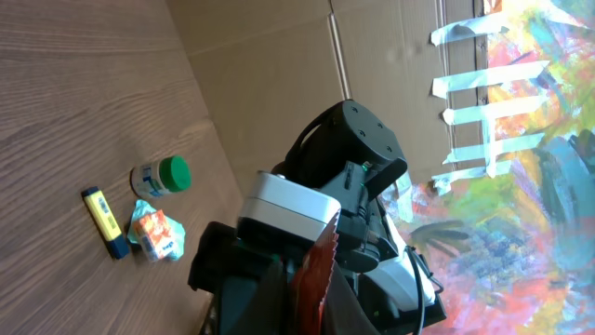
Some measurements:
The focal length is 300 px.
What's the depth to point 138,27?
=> 68.4 cm
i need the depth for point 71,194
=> 41.8 cm
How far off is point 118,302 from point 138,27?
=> 58.1 cm
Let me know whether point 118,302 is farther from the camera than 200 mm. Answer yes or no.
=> yes
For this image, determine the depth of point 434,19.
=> 82.3 cm
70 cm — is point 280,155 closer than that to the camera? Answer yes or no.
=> no
